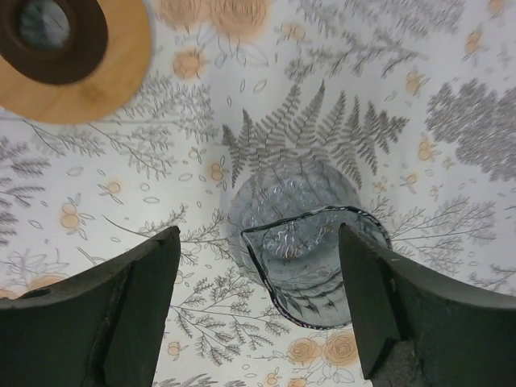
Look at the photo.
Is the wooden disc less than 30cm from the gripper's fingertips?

yes

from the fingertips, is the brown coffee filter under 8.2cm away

no

